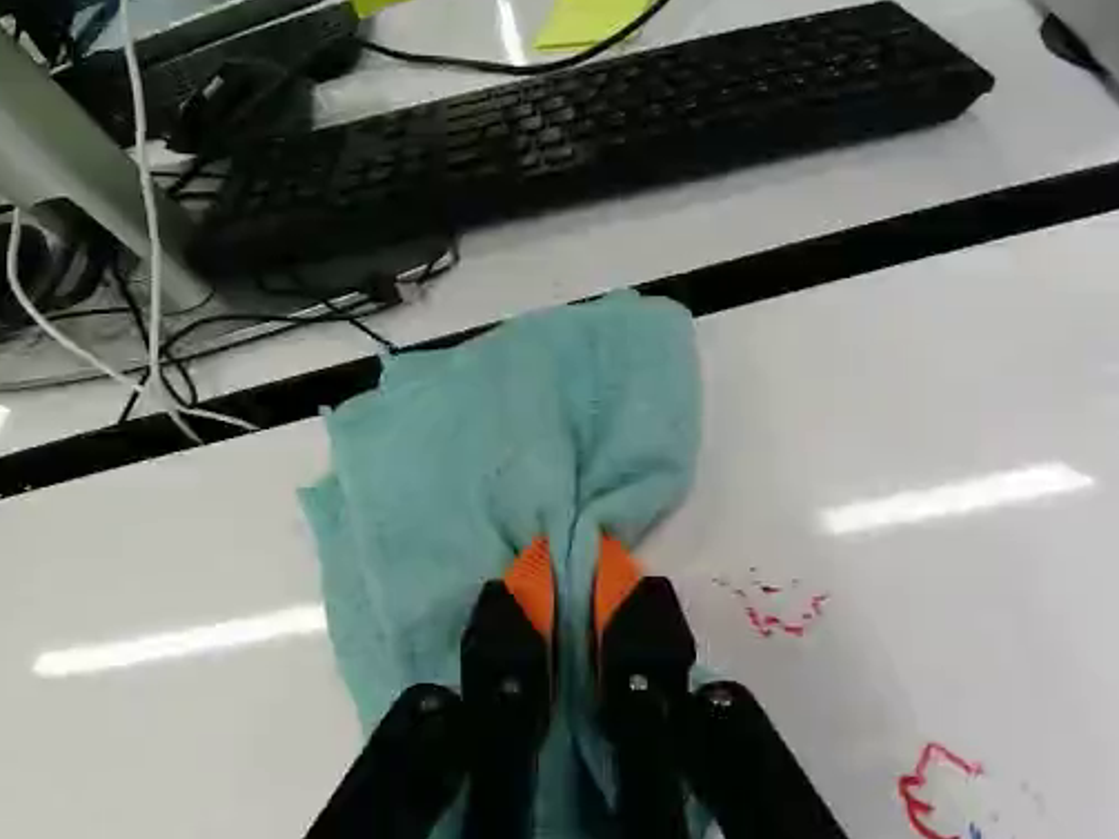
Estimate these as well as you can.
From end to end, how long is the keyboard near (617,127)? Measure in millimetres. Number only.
437

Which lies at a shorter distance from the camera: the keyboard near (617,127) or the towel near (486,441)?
towel

